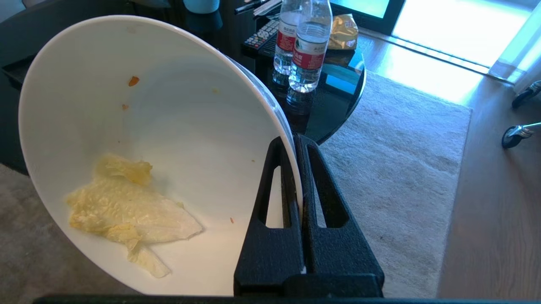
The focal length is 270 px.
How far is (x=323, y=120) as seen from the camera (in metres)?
0.56

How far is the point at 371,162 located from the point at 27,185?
3.957 feet

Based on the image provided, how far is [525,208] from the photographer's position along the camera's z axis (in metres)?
1.00

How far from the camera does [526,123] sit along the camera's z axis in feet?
4.31

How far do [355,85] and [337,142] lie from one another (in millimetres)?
513

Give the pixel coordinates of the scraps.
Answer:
(127, 211)

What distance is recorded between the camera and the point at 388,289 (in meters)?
0.77

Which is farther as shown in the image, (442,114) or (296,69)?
(442,114)

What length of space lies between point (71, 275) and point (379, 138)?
1156 mm

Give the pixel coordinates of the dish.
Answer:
(160, 127)

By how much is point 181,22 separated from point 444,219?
106.0cm

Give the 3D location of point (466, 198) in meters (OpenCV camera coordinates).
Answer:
(0.722, 0.166, 1.006)

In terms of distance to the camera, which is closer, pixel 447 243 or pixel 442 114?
pixel 447 243

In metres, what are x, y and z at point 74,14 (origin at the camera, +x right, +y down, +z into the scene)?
(-0.547, -0.386, 0.756)

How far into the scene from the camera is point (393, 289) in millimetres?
762

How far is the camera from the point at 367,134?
46.67 inches

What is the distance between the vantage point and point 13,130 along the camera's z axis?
46.0 cm

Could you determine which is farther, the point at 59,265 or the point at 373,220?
the point at 373,220

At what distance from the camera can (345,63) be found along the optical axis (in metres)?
0.70
